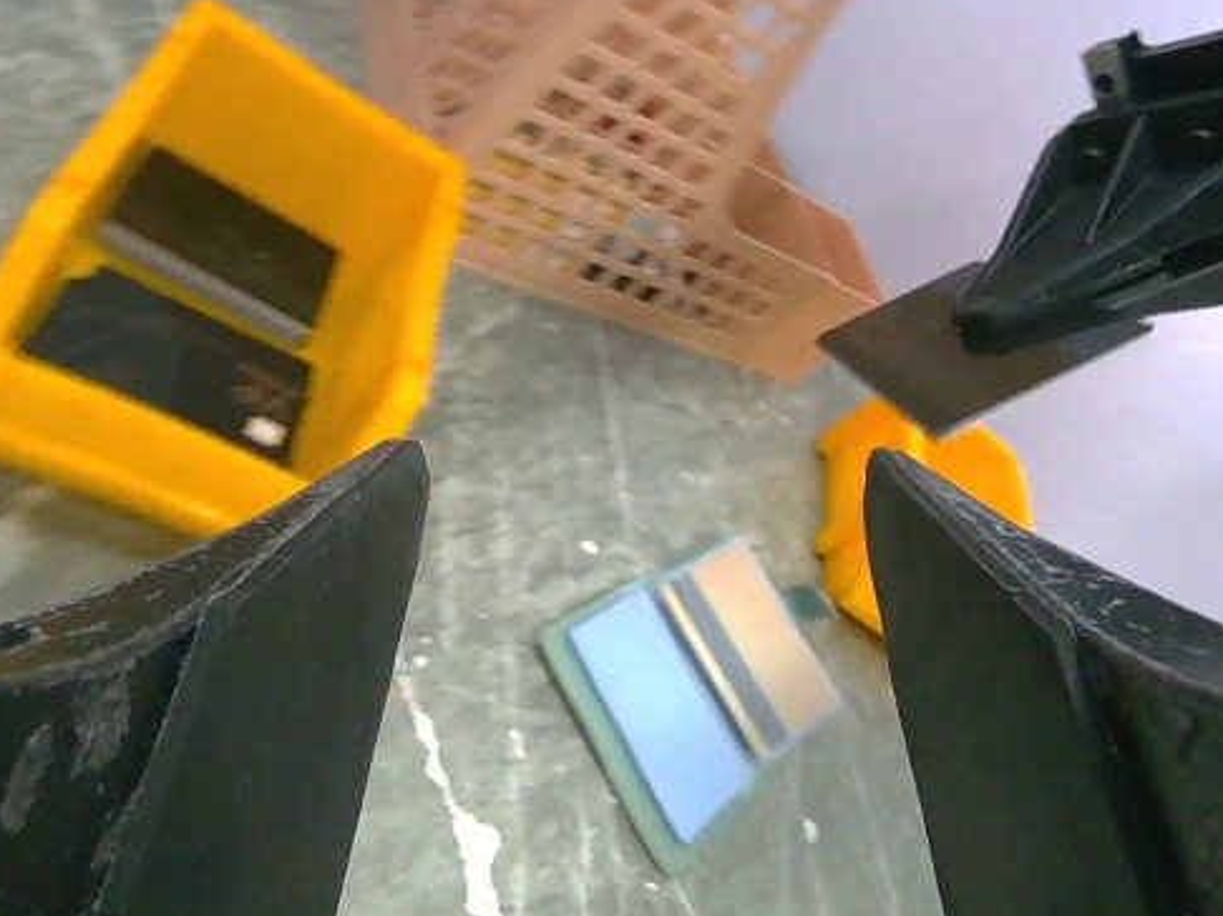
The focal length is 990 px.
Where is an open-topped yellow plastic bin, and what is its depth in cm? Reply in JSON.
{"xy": [197, 328], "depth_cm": 35.4}
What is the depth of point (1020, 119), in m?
0.848
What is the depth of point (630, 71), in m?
0.435
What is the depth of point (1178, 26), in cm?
77.0
